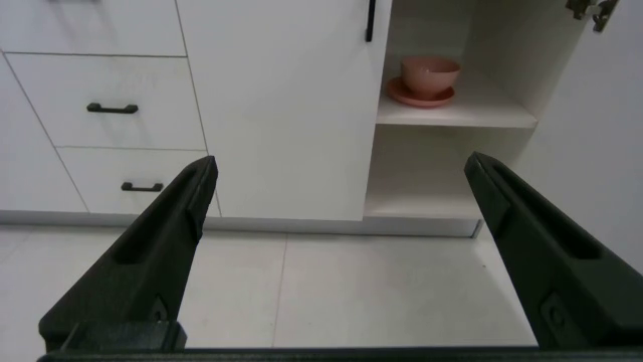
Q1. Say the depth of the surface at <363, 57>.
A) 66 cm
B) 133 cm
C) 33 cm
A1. A)

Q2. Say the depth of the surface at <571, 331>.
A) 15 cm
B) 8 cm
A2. B)

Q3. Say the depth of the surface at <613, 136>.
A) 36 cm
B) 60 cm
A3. B)

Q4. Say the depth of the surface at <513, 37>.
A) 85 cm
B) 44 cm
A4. A)

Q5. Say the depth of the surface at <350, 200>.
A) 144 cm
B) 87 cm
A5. B)

